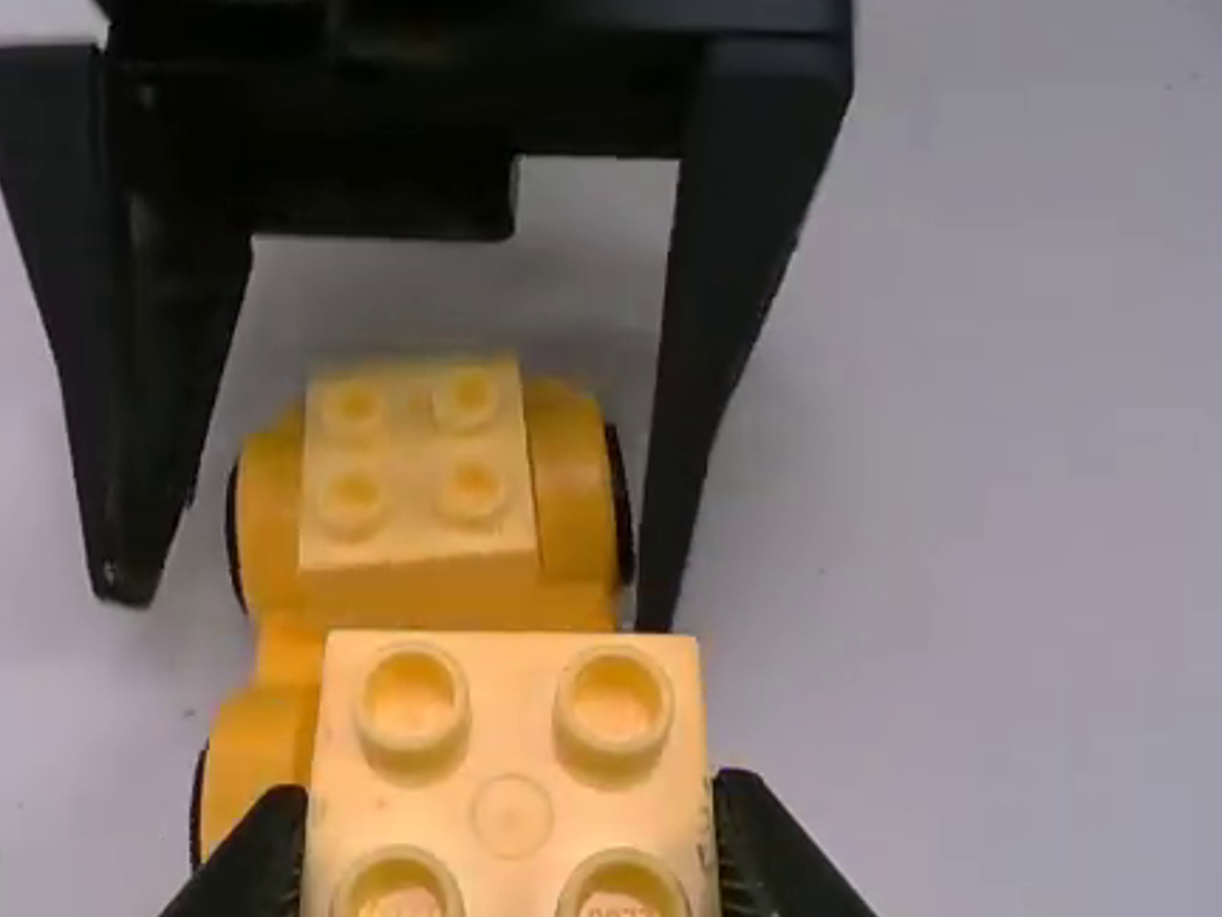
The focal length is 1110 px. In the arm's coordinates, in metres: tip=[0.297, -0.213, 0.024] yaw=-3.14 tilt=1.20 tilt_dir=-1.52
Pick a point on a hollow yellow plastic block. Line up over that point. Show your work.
Hollow yellow plastic block: pixel (510, 915)
Going straight down, the gripper lands at: (510, 844)
Error right in the image ≈ 0.001 m
Error up in the image ≈ -0.008 m
Image right, in the arm's axes = (cos(yaw), sin(yaw)) = (cos(-3.14), sin(-3.14)) = (-1.000, -0.002)
Image up, in the arm's axes = (-sin(yaw), cos(yaw)) = (0.002, -1.000)
Move = error right × image right + error up × image up = 0.001 × (-1.000, -0.002) + (-0.008) × (0.002, -1.000) = (-0.001, 0.008) m
Goal = tip + move = (0.297, -0.213) + (-0.001, 0.008) = (0.296, -0.205) m
Length of the move = √((-0.001)² + 0.008²) = 0.008 m
Lined up to begin with (within 0.02 m)? 0.008 < 0.02, so yes
